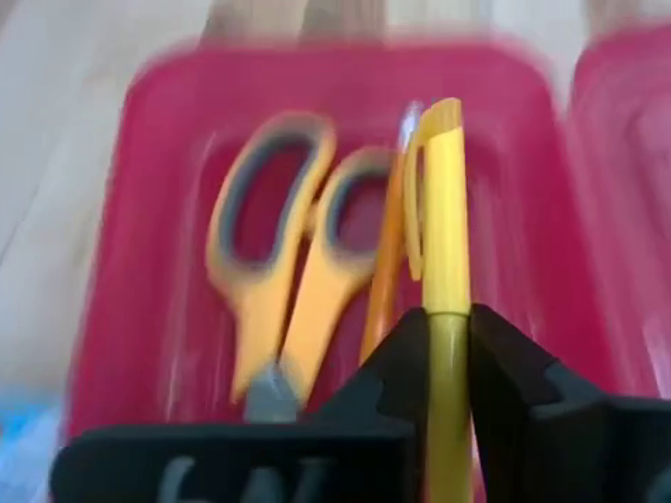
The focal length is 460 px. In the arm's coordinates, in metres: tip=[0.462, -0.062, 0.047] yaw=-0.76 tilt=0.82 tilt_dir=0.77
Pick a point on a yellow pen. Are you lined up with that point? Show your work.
Yellow pen: pixel (444, 207)
Going straight down, the gripper lands at: (429, 328)
Gap right in the image ≈ 0.001 m
Gap up in the image ≈ 0.023 m
Image right, in the arm's axes = (cos(yaw), sin(yaw)) = (cos(-0.76), sin(-0.76)) = (0.725, -0.689)
Image up, in the arm's axes = (-sin(yaw), cos(yaw)) = (0.689, 0.725)
Move = gap right * image right + gap up * image up = 0.001 * (0.725, -0.689) + 0.023 * (0.689, 0.725) = (0.017, 0.016) m
Target = tip + move = (0.462, -0.062) + (0.017, 0.016) = (0.479, -0.046) m
Distance to move = sqrt(0.017^2 + 0.016^2) = 0.023 m
Lined up (within 0.02 m)? 0.023 >= 0.02, so no
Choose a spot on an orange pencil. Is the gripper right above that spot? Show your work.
Orange pencil: pixel (386, 264)
Going straight down, the gripper lands at: (429, 328)
Gap right in the image ≈ -0.010 m
Gap up in the image ≈ 0.028 m
Image right, in the arm's axes = (cos(yaw), sin(yaw)) = (cos(-0.76), sin(-0.76)) = (0.725, -0.689)
Image up, in the arm's axes = (-sin(yaw), cos(yaw)) = (0.689, 0.725)
Move = gap right * image right + gap up * image up = -0.010 * (0.725, -0.689) + 0.028 * (0.689, 0.725) = (0.012, 0.027) m
Target = tip + move = (0.462, -0.062) + (0.012, 0.027) = (0.474, -0.035) m
Distance to move = sqrt(0.012^2 + 0.027^2) = 0.030 m
Lined up (within 0.02 m)? 0.030 >= 0.02, so no
